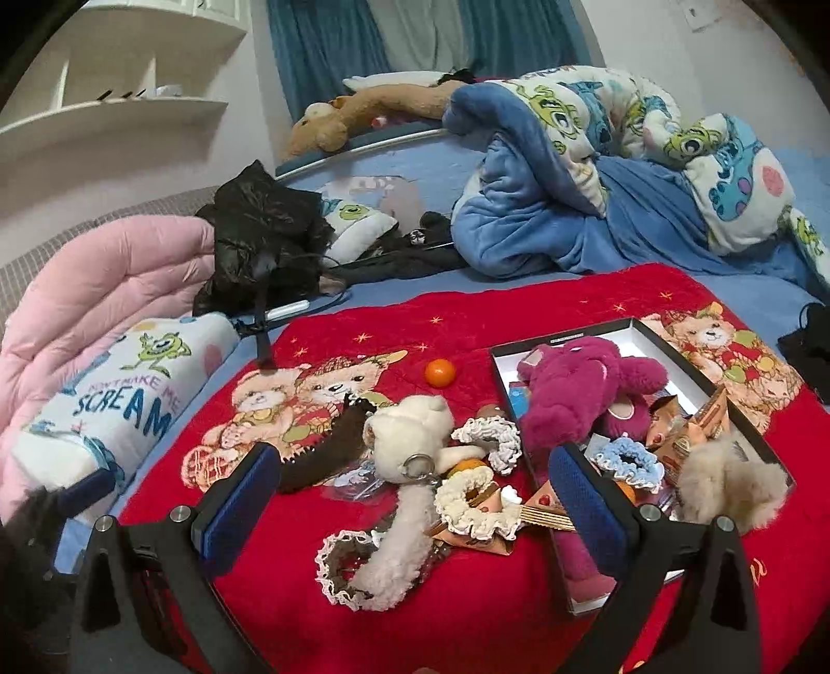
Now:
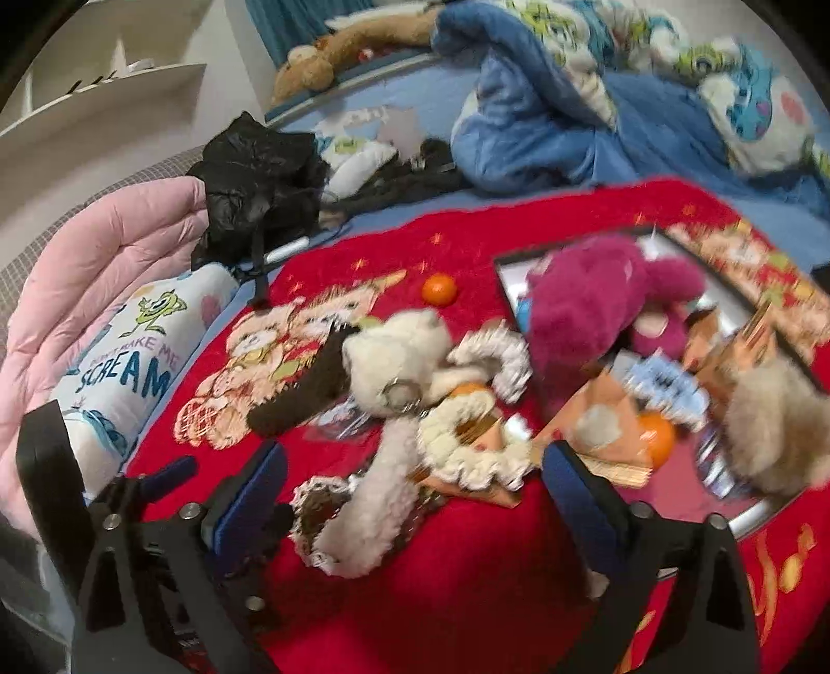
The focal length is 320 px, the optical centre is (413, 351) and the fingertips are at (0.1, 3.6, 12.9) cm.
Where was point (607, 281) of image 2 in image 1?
[587, 378]
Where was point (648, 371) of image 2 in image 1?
[616, 450]
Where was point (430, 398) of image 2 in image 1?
[439, 470]
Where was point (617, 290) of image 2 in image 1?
[595, 385]
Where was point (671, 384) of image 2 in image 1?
[634, 459]
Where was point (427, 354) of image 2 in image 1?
[437, 433]
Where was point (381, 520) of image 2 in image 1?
[406, 565]
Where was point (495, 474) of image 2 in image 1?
[496, 529]
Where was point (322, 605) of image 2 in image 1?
[347, 635]
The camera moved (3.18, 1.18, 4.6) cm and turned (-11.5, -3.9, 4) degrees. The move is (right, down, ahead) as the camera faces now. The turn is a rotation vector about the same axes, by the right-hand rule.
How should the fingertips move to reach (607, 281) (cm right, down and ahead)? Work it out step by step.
In image 1: (587, 378)
Lens distortion: too large to triangulate
Depth ≈ 13.9 cm
Right of the camera ≈ 9.9 cm
Down from the camera ≈ -3.6 cm
Offset = (right, down, depth) - fingertips = (9.9, -3.6, 13.9) - (0.1, 3.6, 12.9) = (9.8, -7.2, 1.0) cm
Between the fingers? no
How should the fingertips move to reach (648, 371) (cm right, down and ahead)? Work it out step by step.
In image 1: (616, 450)
Lens distortion: too large to triangulate
Depth ≈ 16.0 cm
Right of the camera ≈ 14.7 cm
Down from the camera ≈ 1.2 cm
Offset = (right, down, depth) - fingertips = (14.7, 1.2, 16.0) - (0.1, 3.6, 12.9) = (14.6, -2.4, 3.1) cm
Between the fingers? no
